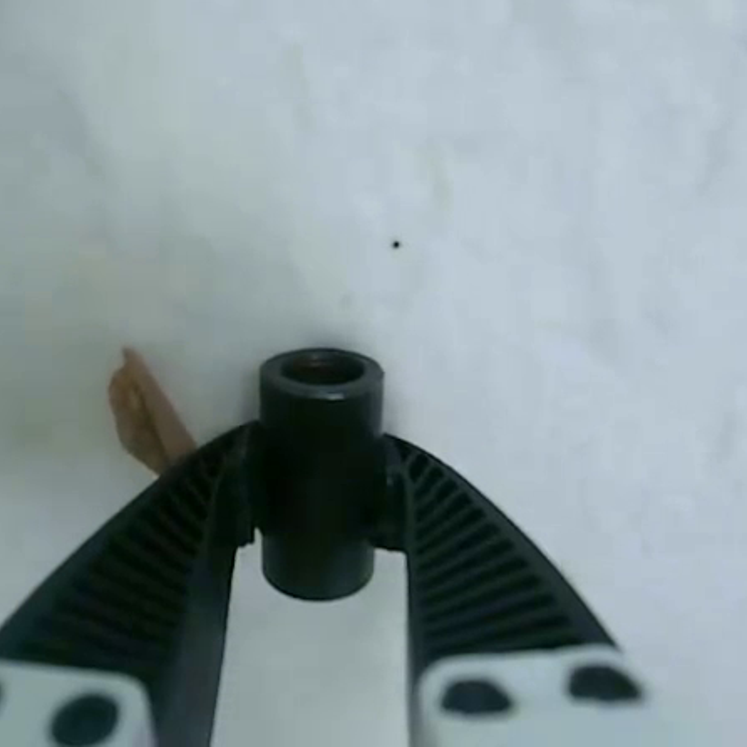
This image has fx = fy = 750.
Sanity check: how long is the black sleeve at (x=320, y=444) really, in cm? No need to be exact.
=> I'd put the black sleeve at (x=320, y=444) at 4 cm.
how far away is the black sleeve at (x=320, y=444) from the camera in this shot
In cm, please. No need to be exact.
=> Approximately 11 cm.
